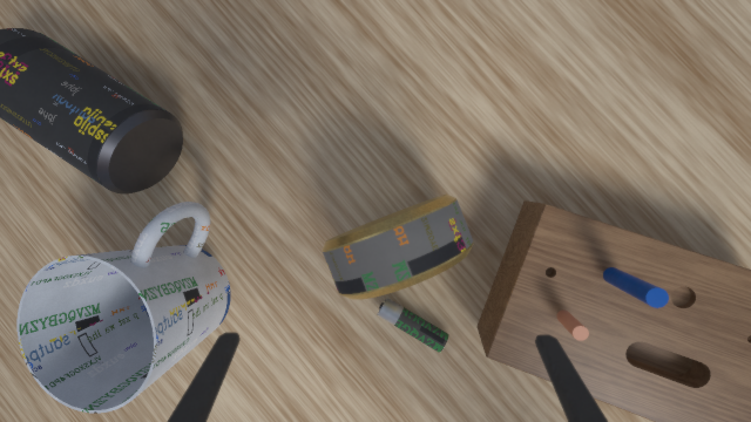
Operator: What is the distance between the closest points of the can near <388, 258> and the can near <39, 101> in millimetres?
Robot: 140
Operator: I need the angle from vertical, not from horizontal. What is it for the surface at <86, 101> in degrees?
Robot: 57
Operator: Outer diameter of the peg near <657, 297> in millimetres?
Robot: 9
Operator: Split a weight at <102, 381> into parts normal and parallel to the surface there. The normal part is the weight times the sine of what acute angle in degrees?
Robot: 5
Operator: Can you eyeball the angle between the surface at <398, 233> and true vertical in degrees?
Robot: 77
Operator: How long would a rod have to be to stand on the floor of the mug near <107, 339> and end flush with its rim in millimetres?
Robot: 84
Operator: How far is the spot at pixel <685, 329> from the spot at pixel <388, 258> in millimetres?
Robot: 163
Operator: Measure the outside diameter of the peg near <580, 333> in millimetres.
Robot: 7
